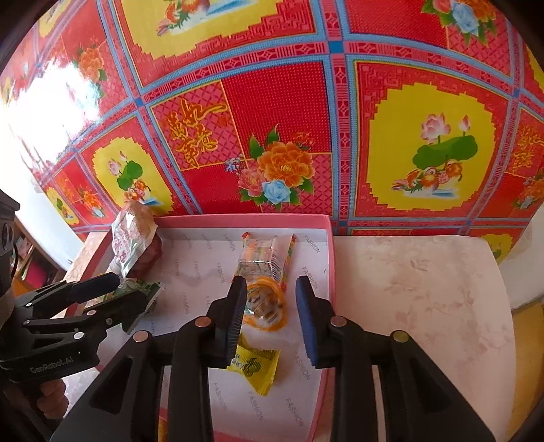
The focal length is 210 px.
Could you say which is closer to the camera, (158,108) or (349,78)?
(349,78)

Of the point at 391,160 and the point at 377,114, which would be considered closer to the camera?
the point at 377,114

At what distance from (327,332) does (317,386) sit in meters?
0.07

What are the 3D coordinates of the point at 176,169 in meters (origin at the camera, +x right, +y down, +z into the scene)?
(-0.087, -0.052, 0.169)

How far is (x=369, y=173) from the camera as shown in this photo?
14.0cm

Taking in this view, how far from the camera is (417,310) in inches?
4.71

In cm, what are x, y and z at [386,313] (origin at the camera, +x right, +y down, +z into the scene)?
(8.3, 6.3, 12.7)

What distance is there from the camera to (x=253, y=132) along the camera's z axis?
0.442 ft

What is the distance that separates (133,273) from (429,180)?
11.32 inches

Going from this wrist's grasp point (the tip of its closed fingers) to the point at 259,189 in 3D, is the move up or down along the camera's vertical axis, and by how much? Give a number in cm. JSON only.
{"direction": "up", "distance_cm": 6.8}

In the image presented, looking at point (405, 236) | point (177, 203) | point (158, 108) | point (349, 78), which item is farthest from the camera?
point (177, 203)

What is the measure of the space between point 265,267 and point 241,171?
0.08 metres

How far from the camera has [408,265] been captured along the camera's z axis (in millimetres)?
148

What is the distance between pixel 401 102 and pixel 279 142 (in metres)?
0.09

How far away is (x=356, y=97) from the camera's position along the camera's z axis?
3.98 inches

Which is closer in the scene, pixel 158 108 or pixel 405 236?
pixel 158 108

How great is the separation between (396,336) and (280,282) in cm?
10.1

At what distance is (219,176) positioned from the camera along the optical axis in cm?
17.0

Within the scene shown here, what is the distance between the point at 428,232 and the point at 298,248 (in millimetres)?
136

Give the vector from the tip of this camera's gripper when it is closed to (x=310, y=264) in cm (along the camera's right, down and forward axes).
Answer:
(3.0, -0.6, 4.0)

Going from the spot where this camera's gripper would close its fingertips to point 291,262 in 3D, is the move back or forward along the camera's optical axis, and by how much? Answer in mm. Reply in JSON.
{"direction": "forward", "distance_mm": 46}

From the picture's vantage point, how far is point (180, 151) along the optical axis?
0.15 m

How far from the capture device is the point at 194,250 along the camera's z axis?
20.8 cm

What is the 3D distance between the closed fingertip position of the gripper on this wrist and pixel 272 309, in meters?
0.02

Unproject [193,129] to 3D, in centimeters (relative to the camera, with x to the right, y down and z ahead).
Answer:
(-6.0, -7.4, 13.8)

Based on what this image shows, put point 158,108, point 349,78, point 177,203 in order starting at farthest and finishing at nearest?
point 177,203 > point 158,108 > point 349,78

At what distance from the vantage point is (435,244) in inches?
6.05
